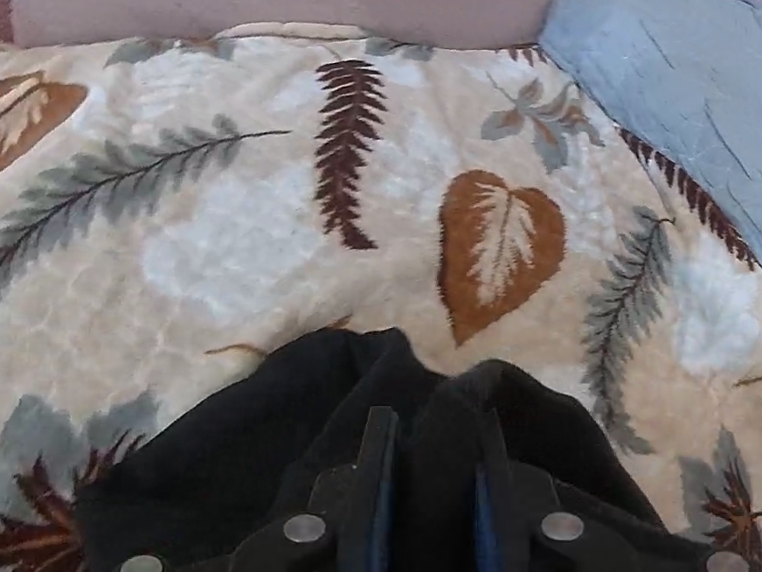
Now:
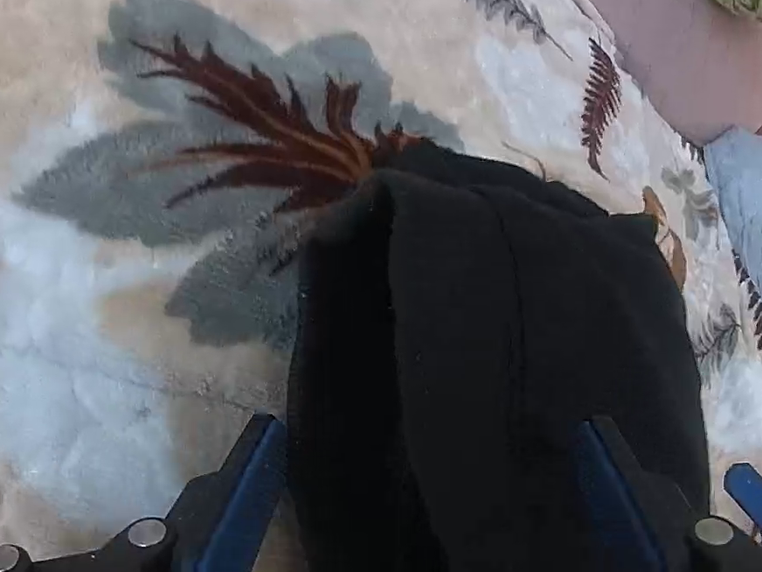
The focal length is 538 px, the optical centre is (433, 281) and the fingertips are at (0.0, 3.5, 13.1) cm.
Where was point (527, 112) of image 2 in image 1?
[231, 275]
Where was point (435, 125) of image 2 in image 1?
[125, 414]
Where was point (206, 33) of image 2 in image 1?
out of view
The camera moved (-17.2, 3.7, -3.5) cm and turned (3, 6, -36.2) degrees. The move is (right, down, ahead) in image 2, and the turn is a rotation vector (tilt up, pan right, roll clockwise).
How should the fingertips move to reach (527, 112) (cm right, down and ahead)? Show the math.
In image 1: (231, 275)
Lens distortion: small
Corrected for the turn = (231, 275) rotated by (-3, -6, 36.2) degrees = (205, 161)
Shift in x = 205 - 527 = -322 px
Pixels from centre = 205 - 433 = -228 px
Depth = (focal length · move right - pixels from centre · move ahead) / shift = (538 · (-17.2) - (-228) · (-3.5)) / (-322) = (-9253.6 - 798) / (-322) = -10051.6 / (-322) = 31.2 cm
Right of the camera ≈ 5.7 cm
Down from the camera ≈ -10.2 cm
Offset = (right, down, depth) - fingertips = (5.7, -10.2, 31.2) - (0.0, 3.5, 13.1) = (5.7, -13.7, 18.1) cm
Would closing now pinch that exact spot? no
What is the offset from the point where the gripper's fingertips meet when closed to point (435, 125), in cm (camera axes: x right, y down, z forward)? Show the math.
In image 1: (125, 414)
Lens distortion: too large to triangulate
Depth by eye ≈ 22.8 cm
Right of the camera ≈ 0.1 cm
Down from the camera ≈ -6.8 cm
Offset = (right, down, depth) - fingertips = (0.1, -6.8, 22.8) - (0.0, 3.5, 13.1) = (0.1, -10.3, 9.7) cm
Would closing now pinch that exact spot? no
